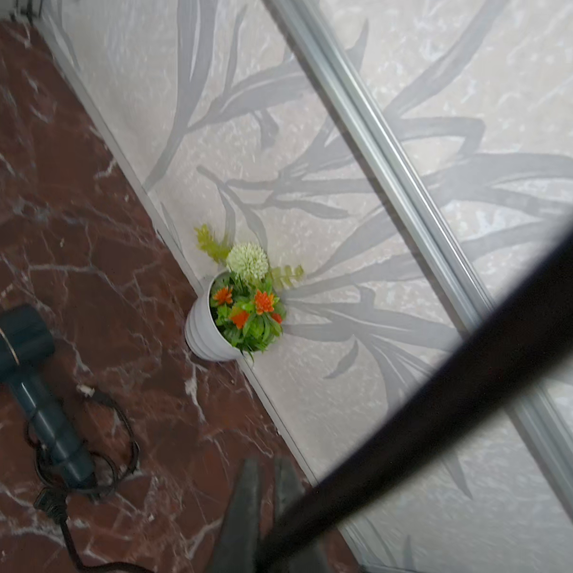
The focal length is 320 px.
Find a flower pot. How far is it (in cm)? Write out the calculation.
Location: (208, 344)
Edge pixels: (199, 295), (217, 361)
Size in the image = √((217 − 199)² + (361 − 295)²) = 68 px
Physical size ≈ 10.0 cm
Depth = focal length × physical size / size in the image = 320 × 10.0 / 68 = 47.1 cm
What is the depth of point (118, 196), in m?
0.566
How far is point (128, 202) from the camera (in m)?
0.572
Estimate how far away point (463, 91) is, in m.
0.310
